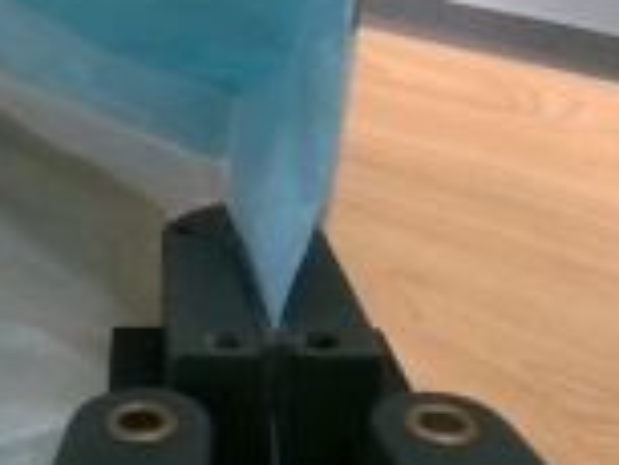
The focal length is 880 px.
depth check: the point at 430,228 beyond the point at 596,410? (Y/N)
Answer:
Y.
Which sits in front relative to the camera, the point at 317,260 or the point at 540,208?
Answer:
point at 317,260
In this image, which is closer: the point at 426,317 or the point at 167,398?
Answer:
point at 167,398
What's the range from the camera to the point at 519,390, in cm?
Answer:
30.6
